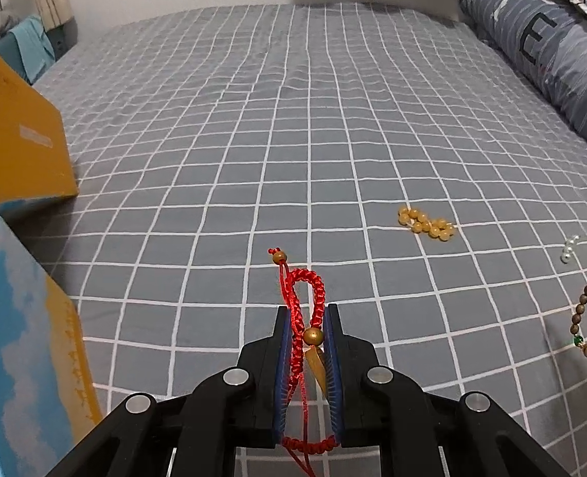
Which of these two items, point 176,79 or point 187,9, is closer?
point 176,79

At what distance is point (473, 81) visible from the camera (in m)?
0.576

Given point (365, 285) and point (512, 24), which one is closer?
point (365, 285)

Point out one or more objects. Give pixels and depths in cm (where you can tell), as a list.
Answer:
- red braided cord bracelet [305, 295]
- bed [308, 136]: 39.4 cm

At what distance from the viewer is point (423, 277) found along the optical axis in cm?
24.2

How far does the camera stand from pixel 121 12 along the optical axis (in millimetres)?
793

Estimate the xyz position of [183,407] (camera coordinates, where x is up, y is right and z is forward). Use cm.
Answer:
(-4.1, -2.7, 6.6)

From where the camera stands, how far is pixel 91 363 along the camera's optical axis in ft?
0.635

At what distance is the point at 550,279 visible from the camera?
23.2cm

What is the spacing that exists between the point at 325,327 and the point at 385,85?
55.3 cm

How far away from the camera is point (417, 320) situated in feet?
0.708

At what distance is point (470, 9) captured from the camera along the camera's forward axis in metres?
0.728

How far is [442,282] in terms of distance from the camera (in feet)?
0.778

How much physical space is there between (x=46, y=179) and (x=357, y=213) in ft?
1.009

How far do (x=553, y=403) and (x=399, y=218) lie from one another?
220mm

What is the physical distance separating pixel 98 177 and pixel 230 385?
1.253ft

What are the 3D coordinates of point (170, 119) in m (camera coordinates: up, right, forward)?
(0.187, -0.195, 0.446)

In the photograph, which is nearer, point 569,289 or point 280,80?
point 569,289
